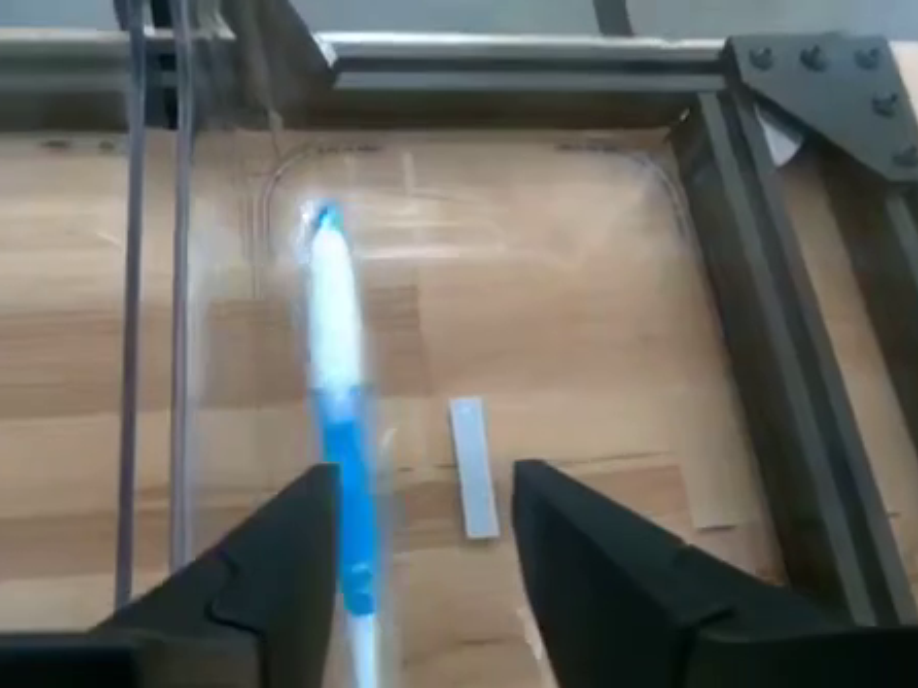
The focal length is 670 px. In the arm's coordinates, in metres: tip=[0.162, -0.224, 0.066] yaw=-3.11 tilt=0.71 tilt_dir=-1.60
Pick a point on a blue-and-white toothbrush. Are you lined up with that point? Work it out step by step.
Blue-and-white toothbrush: at (340, 384)
Spot straight below the gripper: (399, 532)
Error right in the image ≈ -0.016 m
Error up in the image ≈ 0.039 m
Image right, in the arm's axes = (cos(yaw), sin(yaw)) = (cos(-3.11), sin(-3.11)) = (-1.000, -0.032)
Image up, in the arm's axes = (-sin(yaw), cos(yaw)) = (0.032, -1.000)
Move = error right × image right + error up × image up = -0.016 × (-1.000, -0.032) + 0.039 × (0.032, -1.000) = (0.017, -0.038) m
Goal = tip + move = (0.162, -0.224) + (0.017, -0.038) = (0.179, -0.262) m
Distance to move = √(0.017² + (-0.038)²) = 0.042 m
Lined up (within 0.02 m)? 0.042 ≥ 0.02, so no
